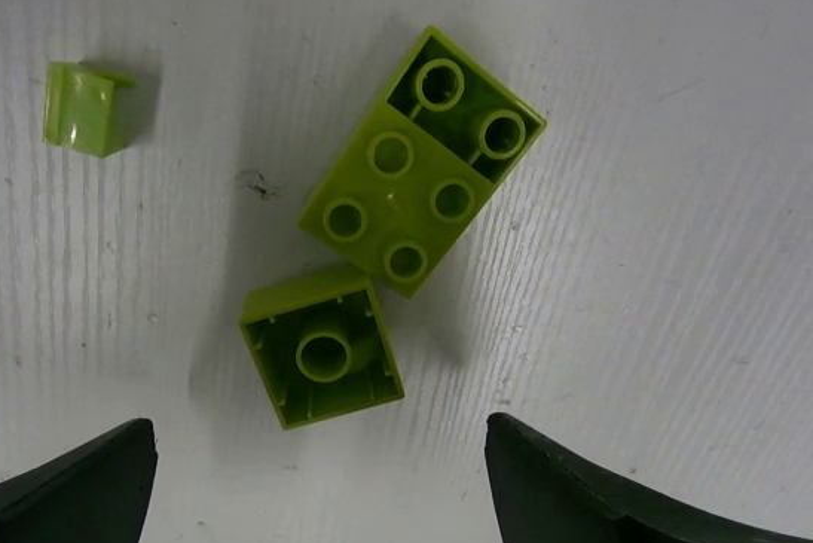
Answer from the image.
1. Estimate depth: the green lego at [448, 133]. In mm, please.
about 122 millimeters
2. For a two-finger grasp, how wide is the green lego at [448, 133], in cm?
about 3.1 centimeters
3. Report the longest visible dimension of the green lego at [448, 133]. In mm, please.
about 46 millimeters
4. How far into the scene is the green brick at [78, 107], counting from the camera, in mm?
about 119 millimeters
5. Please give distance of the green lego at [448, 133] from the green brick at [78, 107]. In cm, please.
about 7.6 centimeters
